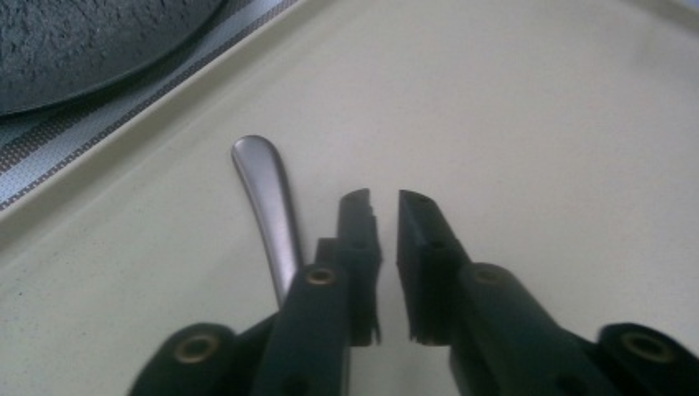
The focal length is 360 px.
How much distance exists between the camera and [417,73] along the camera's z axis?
0.180m

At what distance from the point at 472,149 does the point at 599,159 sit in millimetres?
63

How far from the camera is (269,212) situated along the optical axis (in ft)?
0.459

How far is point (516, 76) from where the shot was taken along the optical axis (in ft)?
0.612

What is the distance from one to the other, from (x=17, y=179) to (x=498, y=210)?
19.5 centimetres

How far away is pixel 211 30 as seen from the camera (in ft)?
0.588

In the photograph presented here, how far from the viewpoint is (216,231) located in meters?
0.135

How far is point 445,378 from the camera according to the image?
0.399 ft

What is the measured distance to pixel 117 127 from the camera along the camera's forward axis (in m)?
0.153

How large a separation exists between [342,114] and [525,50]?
4.51 inches

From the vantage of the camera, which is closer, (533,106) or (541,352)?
(541,352)

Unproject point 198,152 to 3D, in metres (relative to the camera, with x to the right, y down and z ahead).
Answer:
(-0.062, -0.019, 0.148)

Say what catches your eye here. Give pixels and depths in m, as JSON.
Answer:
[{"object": "handle", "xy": [269, 205], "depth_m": 0.141}]

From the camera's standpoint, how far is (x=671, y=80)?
198 millimetres

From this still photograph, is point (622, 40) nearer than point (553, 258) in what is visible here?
No

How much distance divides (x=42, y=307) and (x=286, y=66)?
0.134 metres

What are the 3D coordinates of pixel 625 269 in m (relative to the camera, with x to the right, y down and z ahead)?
(0.114, 0.030, 0.145)

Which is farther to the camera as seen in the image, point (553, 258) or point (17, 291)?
point (553, 258)
